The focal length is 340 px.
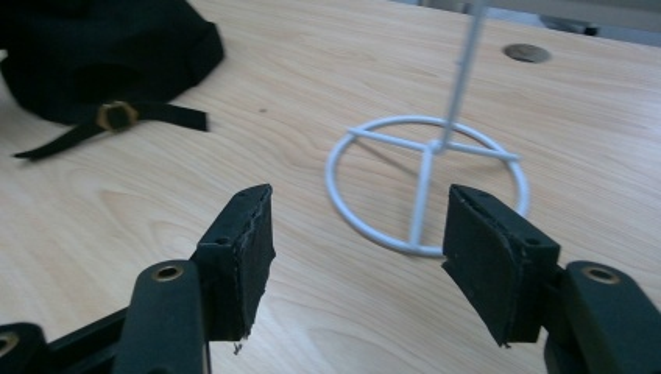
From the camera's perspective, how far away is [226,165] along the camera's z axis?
0.254 metres

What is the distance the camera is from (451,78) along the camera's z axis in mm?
337

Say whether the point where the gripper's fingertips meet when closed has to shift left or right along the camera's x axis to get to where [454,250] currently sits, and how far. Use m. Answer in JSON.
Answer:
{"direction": "right", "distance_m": 0.027}

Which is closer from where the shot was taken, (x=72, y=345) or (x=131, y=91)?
(x=72, y=345)

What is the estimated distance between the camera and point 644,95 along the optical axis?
0.305 metres

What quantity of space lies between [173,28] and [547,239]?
340 mm

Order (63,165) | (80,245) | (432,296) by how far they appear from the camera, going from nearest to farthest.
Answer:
1. (432,296)
2. (80,245)
3. (63,165)

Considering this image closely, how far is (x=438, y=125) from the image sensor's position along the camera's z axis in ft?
0.921

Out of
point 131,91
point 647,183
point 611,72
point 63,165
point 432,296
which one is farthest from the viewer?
point 611,72

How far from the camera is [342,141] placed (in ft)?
0.865

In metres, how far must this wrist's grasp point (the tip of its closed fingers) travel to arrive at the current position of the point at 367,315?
0.082

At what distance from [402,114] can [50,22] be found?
298 millimetres

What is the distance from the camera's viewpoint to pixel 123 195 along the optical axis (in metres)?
0.235

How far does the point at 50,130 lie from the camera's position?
0.971 ft

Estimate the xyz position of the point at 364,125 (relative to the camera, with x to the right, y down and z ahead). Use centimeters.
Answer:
(2.8, -5.0, 27.9)

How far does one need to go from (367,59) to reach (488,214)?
1.057 feet

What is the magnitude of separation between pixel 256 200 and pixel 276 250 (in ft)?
0.376

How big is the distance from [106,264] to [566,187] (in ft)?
0.967

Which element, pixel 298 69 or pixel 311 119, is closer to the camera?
pixel 311 119

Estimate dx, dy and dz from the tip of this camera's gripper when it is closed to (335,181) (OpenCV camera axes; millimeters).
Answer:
(-5, -10, 126)

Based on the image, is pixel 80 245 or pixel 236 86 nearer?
pixel 80 245

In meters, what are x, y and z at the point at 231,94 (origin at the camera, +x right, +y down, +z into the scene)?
(-0.096, -0.090, 0.329)

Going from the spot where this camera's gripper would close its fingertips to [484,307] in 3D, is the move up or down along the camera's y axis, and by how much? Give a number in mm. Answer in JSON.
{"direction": "down", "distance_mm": 23}

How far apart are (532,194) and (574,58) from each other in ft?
0.773

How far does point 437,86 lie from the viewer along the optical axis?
1.070 ft

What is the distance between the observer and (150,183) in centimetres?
24.3

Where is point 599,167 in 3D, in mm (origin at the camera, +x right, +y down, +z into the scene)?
(193, -14, 240)
